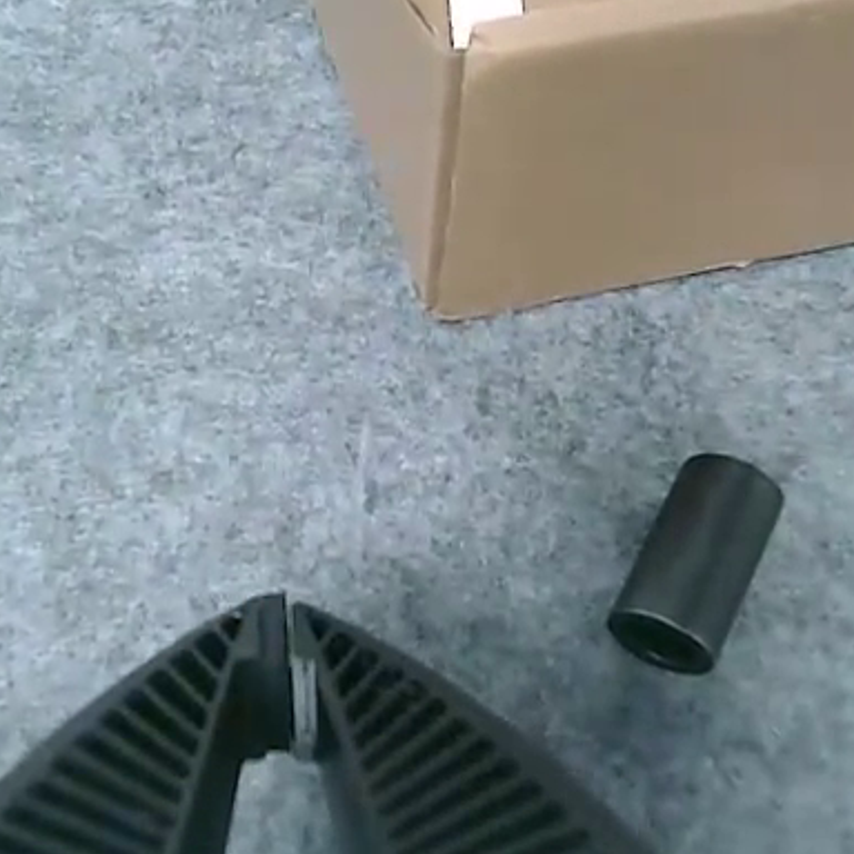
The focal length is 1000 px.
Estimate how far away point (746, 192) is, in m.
0.190
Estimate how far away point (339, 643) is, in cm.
12.0
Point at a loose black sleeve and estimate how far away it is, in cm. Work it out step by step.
Position in the image: (699, 565)
Edge pixels: (651, 662), (745, 463)
Apparent size = sqrt((745 - 651)^2 + (662 - 463)^2) = 220 px
Real size ≈ 3.7 cm
Depth = focal length * real size / apparent size = 1000 * 3.7 / 220 = 16.8 cm
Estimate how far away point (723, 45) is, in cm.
15.5
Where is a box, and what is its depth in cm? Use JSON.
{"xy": [712, 132], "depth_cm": 17.2}
